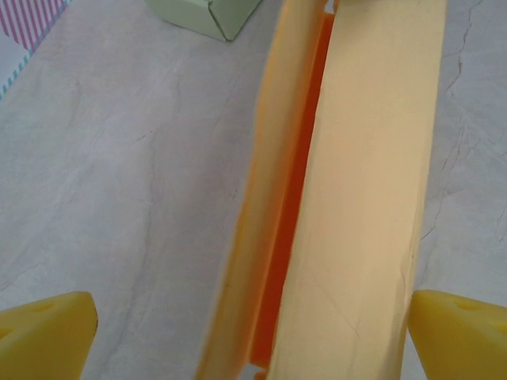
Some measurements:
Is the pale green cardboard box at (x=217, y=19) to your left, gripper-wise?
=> yep
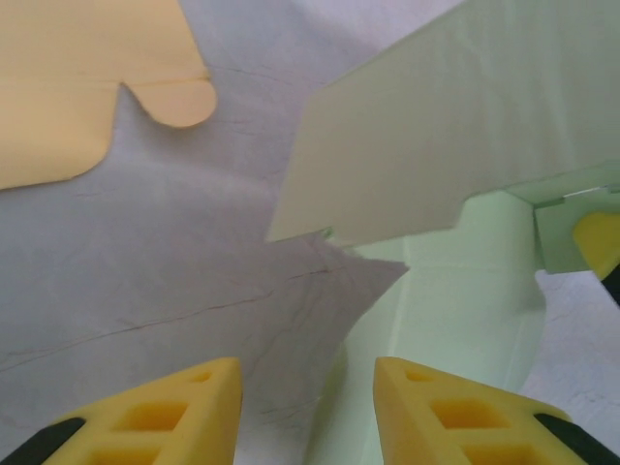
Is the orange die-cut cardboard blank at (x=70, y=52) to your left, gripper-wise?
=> yep
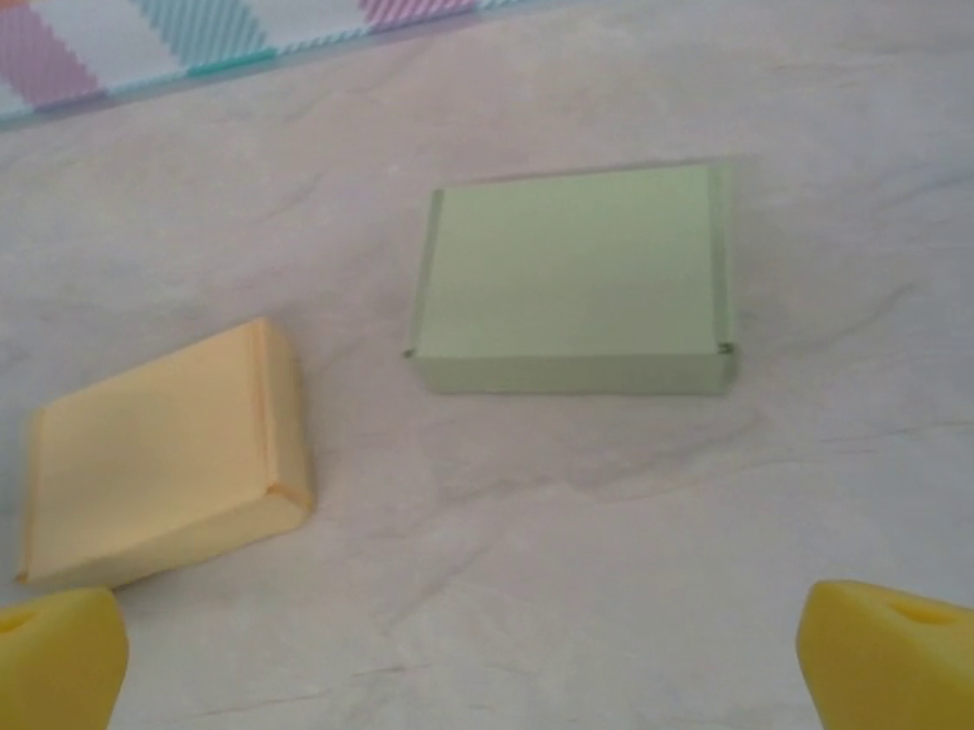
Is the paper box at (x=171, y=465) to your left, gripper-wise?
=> yep
